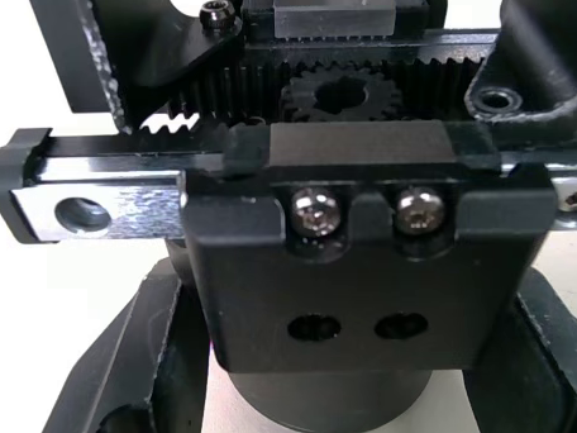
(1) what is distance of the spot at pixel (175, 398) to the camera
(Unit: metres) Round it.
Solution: 0.07 metres from the camera.
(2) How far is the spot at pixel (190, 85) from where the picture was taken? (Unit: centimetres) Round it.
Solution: The spot at pixel (190, 85) sits about 7 centimetres away.
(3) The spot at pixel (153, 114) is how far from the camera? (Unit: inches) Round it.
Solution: Maybe 3 inches.
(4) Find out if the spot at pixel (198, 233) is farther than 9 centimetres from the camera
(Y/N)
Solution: N
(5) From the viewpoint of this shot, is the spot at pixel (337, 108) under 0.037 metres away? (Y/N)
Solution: N
